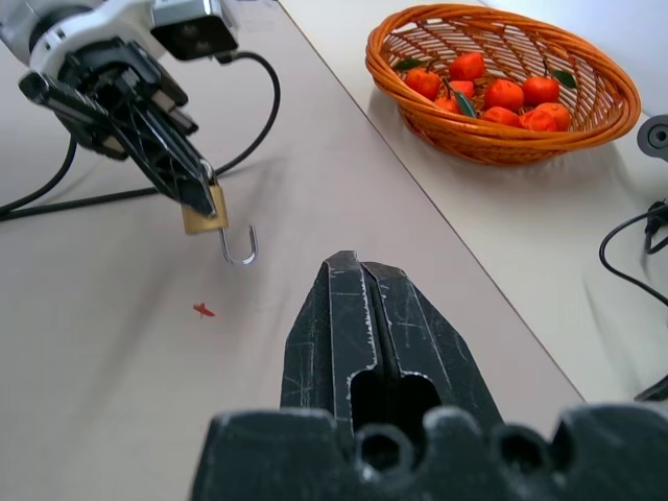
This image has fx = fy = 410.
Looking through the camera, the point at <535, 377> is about 28 centimetres away.
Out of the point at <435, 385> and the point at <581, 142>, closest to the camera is the point at <435, 385>.
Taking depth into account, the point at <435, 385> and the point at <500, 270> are 31 centimetres apart.
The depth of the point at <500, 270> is 34 centimetres.
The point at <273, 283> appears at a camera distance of 30 centimetres.
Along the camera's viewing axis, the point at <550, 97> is 47 centimetres out.
